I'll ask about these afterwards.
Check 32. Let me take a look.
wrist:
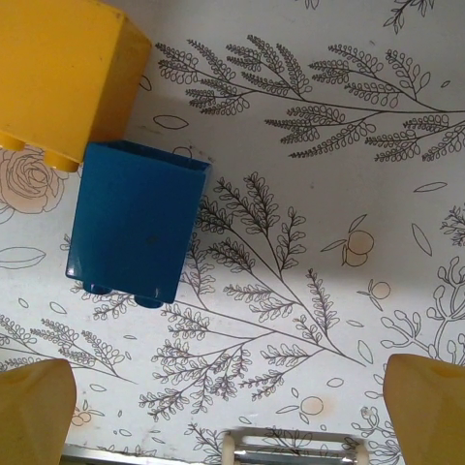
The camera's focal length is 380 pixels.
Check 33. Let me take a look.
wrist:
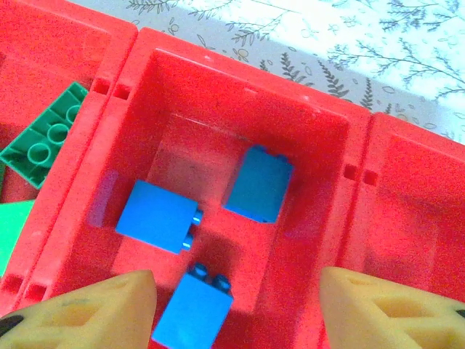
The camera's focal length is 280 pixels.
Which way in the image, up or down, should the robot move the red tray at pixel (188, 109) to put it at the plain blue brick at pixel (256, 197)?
Down.
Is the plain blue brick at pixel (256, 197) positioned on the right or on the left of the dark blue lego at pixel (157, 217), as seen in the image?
Right.
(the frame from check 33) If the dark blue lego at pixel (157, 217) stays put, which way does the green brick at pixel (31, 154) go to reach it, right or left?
Right.
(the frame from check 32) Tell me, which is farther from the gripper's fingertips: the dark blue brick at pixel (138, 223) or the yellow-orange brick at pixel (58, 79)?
The yellow-orange brick.
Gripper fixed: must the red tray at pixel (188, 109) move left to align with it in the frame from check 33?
No.
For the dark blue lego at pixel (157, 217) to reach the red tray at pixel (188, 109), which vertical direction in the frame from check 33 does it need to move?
Up.
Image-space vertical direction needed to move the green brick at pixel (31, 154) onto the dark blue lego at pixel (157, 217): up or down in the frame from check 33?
Down.
